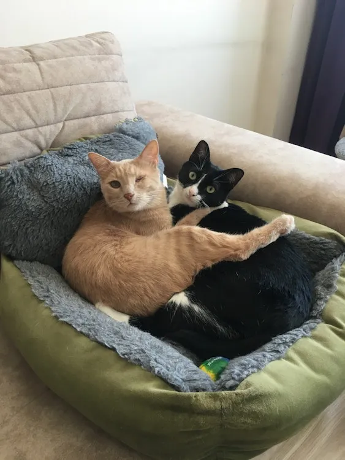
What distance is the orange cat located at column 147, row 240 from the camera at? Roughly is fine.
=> The camera is 111 cm from the orange cat located at column 147, row 240.
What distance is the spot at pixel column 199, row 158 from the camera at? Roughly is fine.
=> The camera is 125 cm from the spot at pixel column 199, row 158.
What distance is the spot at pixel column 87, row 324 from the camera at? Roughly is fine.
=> The camera is 97 cm from the spot at pixel column 87, row 324.
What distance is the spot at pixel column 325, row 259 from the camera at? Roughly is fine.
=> The camera is 114 cm from the spot at pixel column 325, row 259.
